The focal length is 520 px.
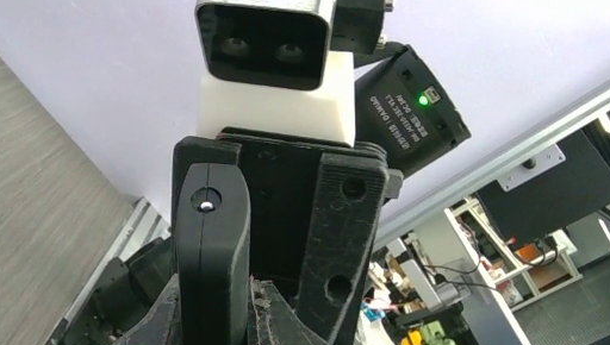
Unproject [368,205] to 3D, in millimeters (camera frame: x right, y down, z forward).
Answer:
(20, 11, 171)

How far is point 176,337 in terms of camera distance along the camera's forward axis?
3.52 inches

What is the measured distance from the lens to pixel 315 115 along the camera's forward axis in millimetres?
194

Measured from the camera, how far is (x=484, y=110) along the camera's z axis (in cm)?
85.8

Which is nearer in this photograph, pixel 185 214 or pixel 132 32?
pixel 185 214

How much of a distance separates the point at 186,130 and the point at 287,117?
66.5 cm

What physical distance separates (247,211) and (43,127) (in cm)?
74.0

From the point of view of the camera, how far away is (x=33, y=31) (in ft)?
2.491

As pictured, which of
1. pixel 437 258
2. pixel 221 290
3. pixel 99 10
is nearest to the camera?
pixel 221 290

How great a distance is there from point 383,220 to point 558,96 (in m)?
0.324

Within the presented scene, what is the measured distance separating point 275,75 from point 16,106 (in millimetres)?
656

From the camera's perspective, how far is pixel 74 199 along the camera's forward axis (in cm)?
68.9

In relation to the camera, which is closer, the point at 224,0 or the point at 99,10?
the point at 224,0

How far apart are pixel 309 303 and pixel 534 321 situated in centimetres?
528.2

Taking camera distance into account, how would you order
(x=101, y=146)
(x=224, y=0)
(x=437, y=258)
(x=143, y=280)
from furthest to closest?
(x=437, y=258)
(x=101, y=146)
(x=143, y=280)
(x=224, y=0)

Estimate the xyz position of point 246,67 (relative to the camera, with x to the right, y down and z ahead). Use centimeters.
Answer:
(-2.1, -3.7, 18.4)

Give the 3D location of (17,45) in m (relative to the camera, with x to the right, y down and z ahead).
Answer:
(-0.447, -0.199, 0.763)

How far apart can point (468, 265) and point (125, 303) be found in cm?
68.4

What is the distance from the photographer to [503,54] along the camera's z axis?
0.832 metres

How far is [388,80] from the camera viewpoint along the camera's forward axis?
25.4cm

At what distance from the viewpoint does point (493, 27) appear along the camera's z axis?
0.818m

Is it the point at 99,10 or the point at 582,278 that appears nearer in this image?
the point at 99,10

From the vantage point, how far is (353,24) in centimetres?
17.2
